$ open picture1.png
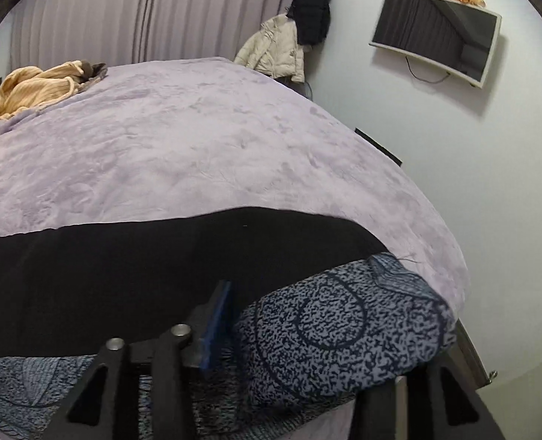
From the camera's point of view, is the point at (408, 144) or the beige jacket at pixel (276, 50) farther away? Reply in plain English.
Probably the beige jacket at pixel (276, 50).
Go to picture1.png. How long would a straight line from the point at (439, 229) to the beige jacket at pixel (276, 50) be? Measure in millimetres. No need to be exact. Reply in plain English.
I'd say 1825 millimeters.
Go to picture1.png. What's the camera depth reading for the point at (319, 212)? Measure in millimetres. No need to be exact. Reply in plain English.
Around 212 millimeters.
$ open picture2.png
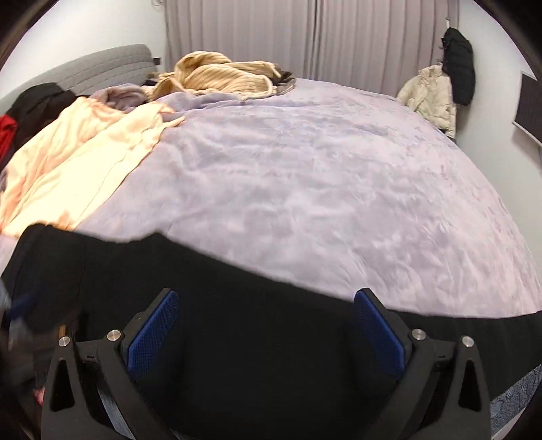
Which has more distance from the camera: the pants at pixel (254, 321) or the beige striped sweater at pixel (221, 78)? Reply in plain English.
That's the beige striped sweater.
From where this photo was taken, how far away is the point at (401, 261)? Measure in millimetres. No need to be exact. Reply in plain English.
The camera is 183 millimeters from the point at (401, 261).
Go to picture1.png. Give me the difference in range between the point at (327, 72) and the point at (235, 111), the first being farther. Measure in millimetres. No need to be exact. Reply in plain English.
Something like 1029 millimeters.
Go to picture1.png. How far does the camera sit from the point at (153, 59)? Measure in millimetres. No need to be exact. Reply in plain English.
It's roughly 1274 millimeters from the lens.
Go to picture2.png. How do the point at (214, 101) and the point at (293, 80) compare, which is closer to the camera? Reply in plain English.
It's the point at (214, 101).
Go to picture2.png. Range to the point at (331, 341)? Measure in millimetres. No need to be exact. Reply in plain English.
It's roughly 129 millimeters from the lens.
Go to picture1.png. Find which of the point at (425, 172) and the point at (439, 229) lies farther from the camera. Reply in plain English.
It's the point at (425, 172).
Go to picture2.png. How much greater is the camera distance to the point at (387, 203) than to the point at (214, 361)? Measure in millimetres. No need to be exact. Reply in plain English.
That's about 130 millimeters.
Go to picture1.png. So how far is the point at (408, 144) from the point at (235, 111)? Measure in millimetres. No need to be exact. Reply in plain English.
Straight line: 1009 millimeters.
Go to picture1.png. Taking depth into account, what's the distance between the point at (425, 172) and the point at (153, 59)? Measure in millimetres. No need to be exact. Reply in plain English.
Looks like 1995 millimeters.
